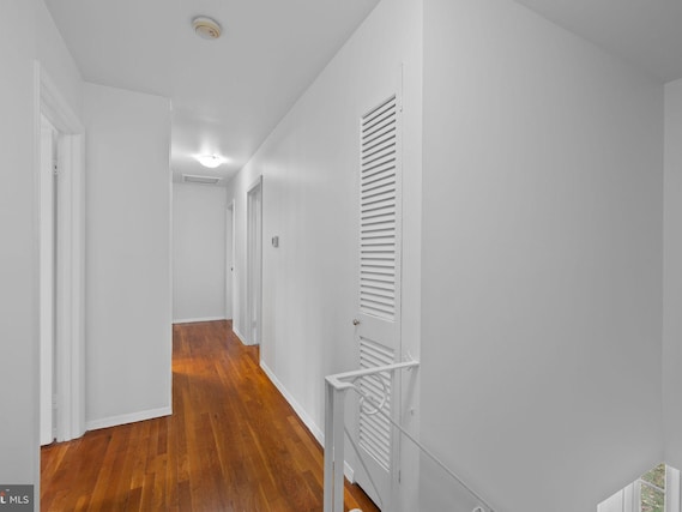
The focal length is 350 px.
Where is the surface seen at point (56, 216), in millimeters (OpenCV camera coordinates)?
(-1944, -270, 2357)

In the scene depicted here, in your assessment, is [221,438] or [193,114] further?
[193,114]

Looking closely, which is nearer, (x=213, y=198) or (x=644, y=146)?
(x=644, y=146)

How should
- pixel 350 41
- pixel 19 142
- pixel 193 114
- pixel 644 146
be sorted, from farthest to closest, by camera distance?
pixel 193 114 > pixel 644 146 > pixel 350 41 > pixel 19 142

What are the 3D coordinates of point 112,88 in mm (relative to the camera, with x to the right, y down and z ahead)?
(-1739, -1273, 2625)

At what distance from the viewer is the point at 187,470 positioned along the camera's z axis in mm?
2051

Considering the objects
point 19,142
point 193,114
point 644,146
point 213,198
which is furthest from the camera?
point 213,198

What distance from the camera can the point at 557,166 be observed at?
1.95m

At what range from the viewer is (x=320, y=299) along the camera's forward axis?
245 cm

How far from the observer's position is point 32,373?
1.52 metres

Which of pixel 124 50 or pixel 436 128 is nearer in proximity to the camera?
pixel 436 128

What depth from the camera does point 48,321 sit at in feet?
7.52

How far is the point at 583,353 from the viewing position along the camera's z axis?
2.10m

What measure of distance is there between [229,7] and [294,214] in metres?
1.49

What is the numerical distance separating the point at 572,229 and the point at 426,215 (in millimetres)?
1100

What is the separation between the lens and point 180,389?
3239 millimetres

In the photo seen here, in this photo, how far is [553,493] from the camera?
196 centimetres

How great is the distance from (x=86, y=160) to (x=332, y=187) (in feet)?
6.02

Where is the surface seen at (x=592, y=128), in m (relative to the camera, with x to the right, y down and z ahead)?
(1.50, -0.76, 2.12)

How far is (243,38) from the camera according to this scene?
6.83 ft

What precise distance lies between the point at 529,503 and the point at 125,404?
109 inches

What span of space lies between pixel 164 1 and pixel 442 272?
192 centimetres

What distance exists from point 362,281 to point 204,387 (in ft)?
7.40
